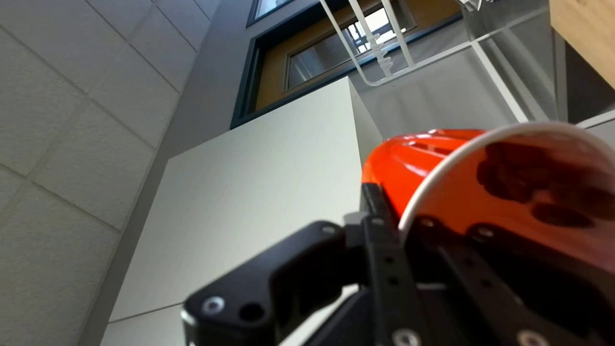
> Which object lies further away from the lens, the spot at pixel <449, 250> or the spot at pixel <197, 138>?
Looks like the spot at pixel <197, 138>.
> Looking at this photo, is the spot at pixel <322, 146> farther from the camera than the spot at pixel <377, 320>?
yep
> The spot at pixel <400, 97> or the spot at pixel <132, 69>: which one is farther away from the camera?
My answer is the spot at pixel <132, 69>.
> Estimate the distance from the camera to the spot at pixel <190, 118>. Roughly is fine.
Depth: 2.5 m.
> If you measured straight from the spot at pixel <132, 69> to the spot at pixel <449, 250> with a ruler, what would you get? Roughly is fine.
About 2.4 m.
